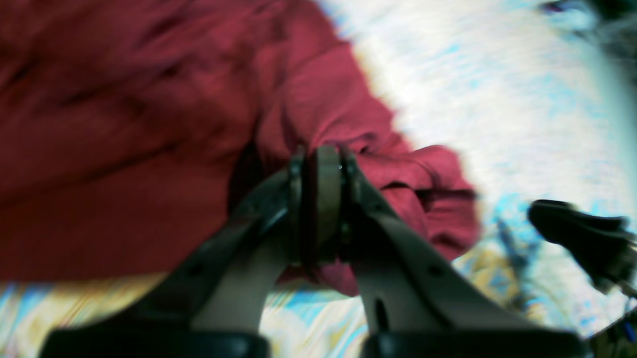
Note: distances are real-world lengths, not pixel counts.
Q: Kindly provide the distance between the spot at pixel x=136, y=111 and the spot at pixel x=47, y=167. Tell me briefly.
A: roughly 6.5 centimetres
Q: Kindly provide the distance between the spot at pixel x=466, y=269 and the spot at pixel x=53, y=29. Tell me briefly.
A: roughly 42.1 centimetres
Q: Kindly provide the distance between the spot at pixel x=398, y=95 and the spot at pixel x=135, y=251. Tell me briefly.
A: roughly 32.4 centimetres
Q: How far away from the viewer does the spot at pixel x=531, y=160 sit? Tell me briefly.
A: I'd estimate 44.8 centimetres.
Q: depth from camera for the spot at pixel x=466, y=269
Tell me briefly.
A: Approximately 30.8 centimetres.
